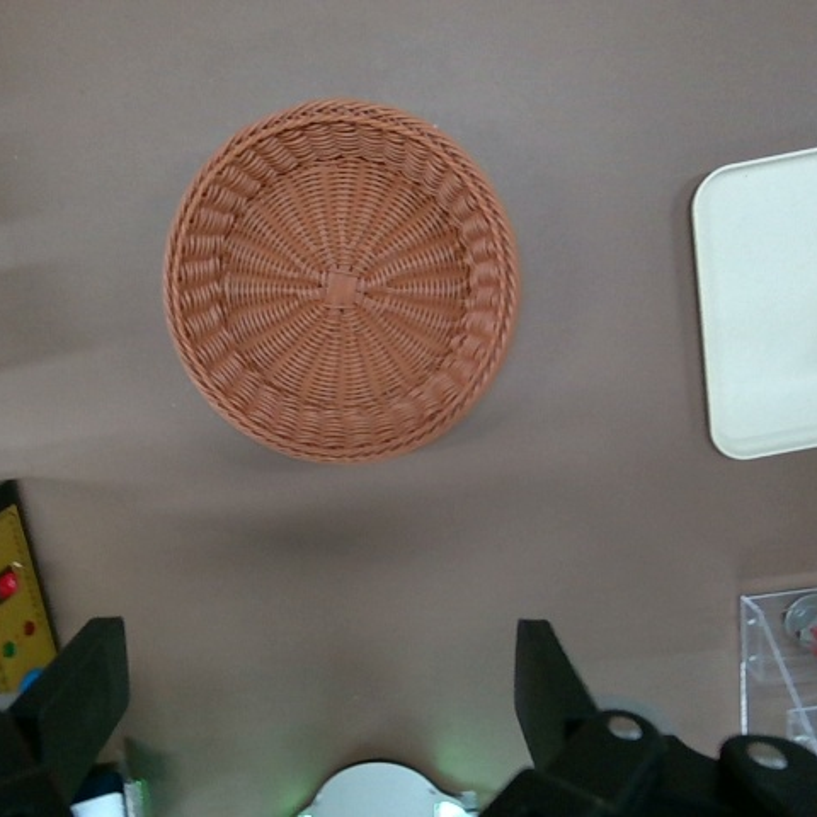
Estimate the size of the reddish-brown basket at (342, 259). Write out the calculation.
Real size ≈ 28.9 cm
Edge pixels: (342, 101), (342, 460)
Size in the image = 460 - 101 = 359 px
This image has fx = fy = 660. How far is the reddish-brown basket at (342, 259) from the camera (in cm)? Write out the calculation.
Distance from the camera = focal length · real size / size in the image = 660 · 28.9 / 359 = 53.1 cm
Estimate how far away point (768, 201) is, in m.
0.571
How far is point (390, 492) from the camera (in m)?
0.637
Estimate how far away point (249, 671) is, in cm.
68.2
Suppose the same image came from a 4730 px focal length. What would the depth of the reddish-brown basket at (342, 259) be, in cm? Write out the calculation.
Distance from the camera = focal length · real size / size in the image = 4730 · 28.9 / 359 = 380.8 cm
